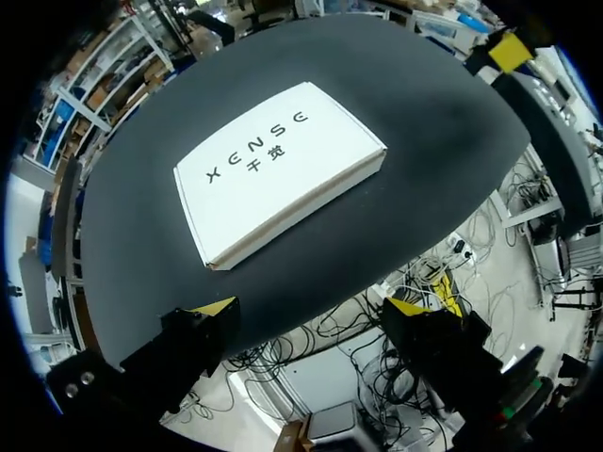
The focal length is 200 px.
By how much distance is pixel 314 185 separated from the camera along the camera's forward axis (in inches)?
6.42

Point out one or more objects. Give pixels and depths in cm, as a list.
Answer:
- white box (279,169): 17.1 cm

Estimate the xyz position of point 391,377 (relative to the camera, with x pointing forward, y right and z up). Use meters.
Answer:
(0.675, 0.372, -0.661)

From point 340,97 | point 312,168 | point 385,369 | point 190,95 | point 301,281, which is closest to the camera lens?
point 312,168

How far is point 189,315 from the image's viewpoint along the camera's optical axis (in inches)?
2.89

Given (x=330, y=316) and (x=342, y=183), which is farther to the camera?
(x=330, y=316)

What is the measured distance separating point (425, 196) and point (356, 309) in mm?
738

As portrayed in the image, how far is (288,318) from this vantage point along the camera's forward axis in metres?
0.186

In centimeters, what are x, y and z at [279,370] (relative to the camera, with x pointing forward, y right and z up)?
(78.8, -14.9, -66.9)

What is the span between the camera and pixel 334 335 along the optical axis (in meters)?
0.805

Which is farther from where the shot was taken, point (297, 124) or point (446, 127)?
point (446, 127)

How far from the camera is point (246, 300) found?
7.70 inches

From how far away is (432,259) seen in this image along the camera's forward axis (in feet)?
2.705

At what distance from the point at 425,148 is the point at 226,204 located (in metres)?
0.242

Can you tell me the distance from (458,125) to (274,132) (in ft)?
0.909

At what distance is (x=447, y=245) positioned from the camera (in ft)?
2.721

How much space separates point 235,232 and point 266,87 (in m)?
0.267

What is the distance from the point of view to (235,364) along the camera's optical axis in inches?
32.44
